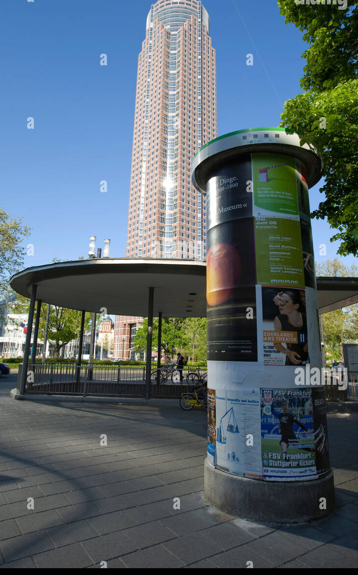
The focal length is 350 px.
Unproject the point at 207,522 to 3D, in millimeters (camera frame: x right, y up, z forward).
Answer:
(321, -2614, 4039)

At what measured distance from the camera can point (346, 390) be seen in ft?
45.4

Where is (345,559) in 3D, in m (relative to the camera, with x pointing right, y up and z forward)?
(1.53, -2.48, 3.33)

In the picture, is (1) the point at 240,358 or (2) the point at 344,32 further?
(2) the point at 344,32

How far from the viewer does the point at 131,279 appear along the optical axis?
40.8 feet

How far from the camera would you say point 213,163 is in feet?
17.2

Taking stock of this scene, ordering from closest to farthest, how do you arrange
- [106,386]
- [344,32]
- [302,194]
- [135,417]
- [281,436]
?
1. [281,436]
2. [302,194]
3. [344,32]
4. [135,417]
5. [106,386]

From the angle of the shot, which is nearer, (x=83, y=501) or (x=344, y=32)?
(x=83, y=501)

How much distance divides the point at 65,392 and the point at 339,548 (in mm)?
11672

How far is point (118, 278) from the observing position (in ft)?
40.2

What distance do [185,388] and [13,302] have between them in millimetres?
22857

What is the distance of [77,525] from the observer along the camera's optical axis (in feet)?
12.8

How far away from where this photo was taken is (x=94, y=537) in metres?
3.65

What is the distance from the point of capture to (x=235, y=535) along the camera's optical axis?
372 cm

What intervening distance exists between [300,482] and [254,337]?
5.54ft

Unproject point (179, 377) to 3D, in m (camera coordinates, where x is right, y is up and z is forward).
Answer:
(0.04, -4.12, 16.31)

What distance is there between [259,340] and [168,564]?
2374 mm

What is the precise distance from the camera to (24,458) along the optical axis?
623 cm

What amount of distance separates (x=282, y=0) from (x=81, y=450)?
1003 cm

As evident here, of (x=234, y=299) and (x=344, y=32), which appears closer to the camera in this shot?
(x=234, y=299)

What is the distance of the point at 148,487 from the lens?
5050mm

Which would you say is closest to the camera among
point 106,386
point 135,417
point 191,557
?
point 191,557

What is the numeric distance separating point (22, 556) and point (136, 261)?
830 centimetres
